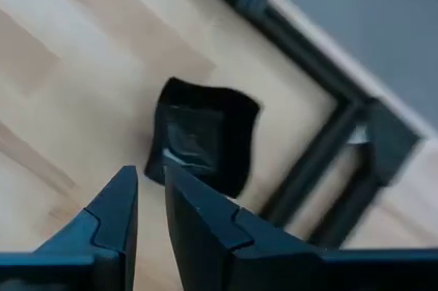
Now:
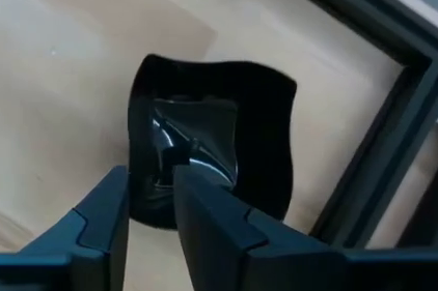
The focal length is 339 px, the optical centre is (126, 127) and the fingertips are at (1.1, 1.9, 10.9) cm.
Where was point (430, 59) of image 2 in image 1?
[349, 100]
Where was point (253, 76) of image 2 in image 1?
[235, 99]
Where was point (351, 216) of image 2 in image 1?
[289, 199]
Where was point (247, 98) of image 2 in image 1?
[229, 113]
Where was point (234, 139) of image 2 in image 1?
[218, 139]
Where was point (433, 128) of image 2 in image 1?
[348, 146]
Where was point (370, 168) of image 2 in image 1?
[304, 167]
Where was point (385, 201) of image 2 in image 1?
[313, 193]
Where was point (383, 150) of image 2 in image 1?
[314, 156]
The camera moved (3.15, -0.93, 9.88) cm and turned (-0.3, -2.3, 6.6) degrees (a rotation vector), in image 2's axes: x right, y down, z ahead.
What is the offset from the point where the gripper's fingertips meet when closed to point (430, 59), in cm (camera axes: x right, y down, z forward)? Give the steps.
Match in image 1: (349, 100)
Lens distortion: small
Corrected for the turn = (349, 100) rotated by (0.3, 2.3, -6.6) degrees = (364, 70)
Shift in x = 364 - 430 = -66 px
Pixels from centre = 364 - 126 = 238 px
Depth = (focal length × move right - pixels from centre × move ahead) / shift = (339 × 3.15 - 238 × 9.88) / (-66) = (1067.85 - 2351.44) / (-66) = -1283.59 / (-66) = 19.4 cm
Right of the camera ≈ 17.7 cm
Down from the camera ≈ -4.0 cm
Offset = (right, down, depth) - fingertips = (17.7, -4.0, 19.4) - (1.1, 1.9, 10.9) = (16.6, -5.9, 8.5) cm
Would closing now pinch that exact spot? no
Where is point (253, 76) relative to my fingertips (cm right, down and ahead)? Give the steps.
Match in image 1: (235, 99)
Lens distortion: small
Corrected for the turn = (235, 99) rotated by (0.3, 2.3, -6.6) degrees = (246, 84)
Shift in y = 84 - 76 = 8 px, too small to triangulate
Depth ≈ 17.5 cm
Right of the camera = (x - centre x) × depth / focal length = (253 - 126) × 17.5 / 339 = 6.6 cm
Down from the camera = (y - centre y) × depth / focal length = (76 - 127) × 17.5 / 339 = -2.6 cm
Offset = (right, down, depth) - fingertips = (6.6, -2.6, 17.5) - (1.1, 1.9, 10.9) = (5.5, -4.5, 6.6) cm
Would closing now pinch that exact spot? no
